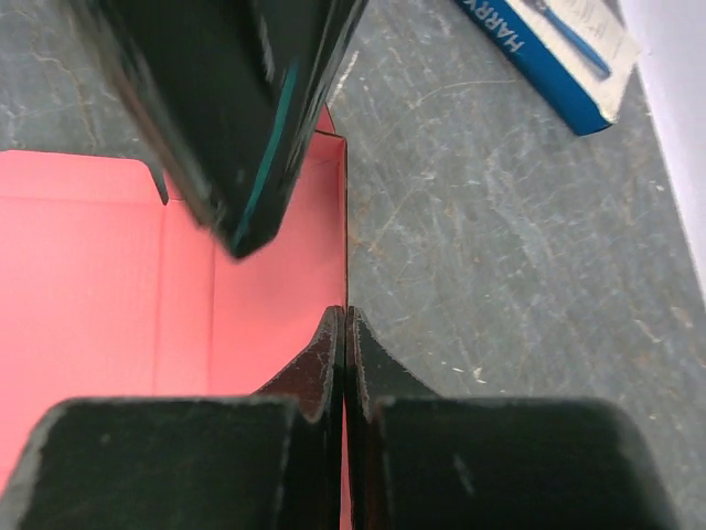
Say how far the surface at (56,140) is from the surface at (554,19). Give it in cm. Format: JSON

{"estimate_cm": 38}

What's the range from the camera to the surface at (147,171)? Give it in cm. Format: JSON

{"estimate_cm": 21}

which one closer to camera, the surface at (56,140) or the surface at (610,267)? Format: JSON

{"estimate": "surface at (56,140)"}

Find the distance between the surface at (549,39) and the camera. Give it in cm. Format: JSON

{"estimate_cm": 35}

Depth-wise, which is further back, the surface at (635,133) or the surface at (554,19)? Format: JSON

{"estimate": "surface at (635,133)"}

I want to know how far the surface at (478,317) is from the camera. Give it in cm. Format: JSON

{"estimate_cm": 31}

How far do you reckon the surface at (635,133) is from the surface at (478,317)? Give it in cm. Format: JSON

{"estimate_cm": 31}

